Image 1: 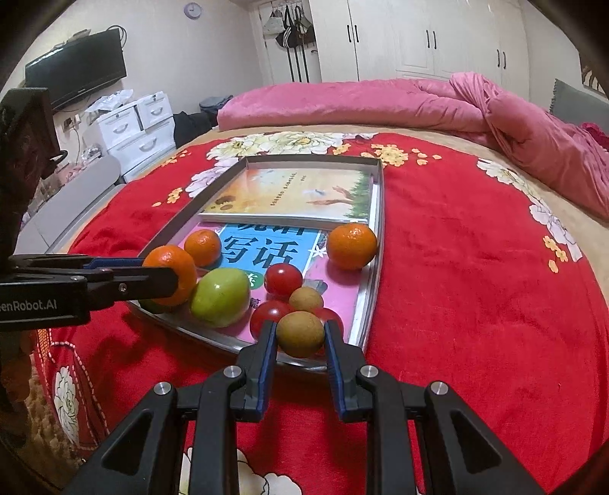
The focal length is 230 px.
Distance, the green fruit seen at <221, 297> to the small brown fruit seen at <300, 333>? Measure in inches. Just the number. 2.7
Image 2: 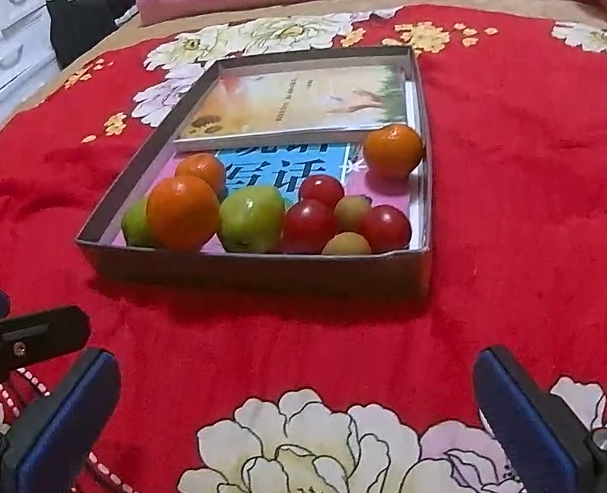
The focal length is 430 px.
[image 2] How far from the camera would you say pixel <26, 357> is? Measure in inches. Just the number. 5.0
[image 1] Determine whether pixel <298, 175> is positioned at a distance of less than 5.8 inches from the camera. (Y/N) N
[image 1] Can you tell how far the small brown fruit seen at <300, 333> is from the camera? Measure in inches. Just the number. 4.2
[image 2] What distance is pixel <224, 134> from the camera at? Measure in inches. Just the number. 14.1
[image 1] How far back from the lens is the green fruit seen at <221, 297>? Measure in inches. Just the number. 5.9
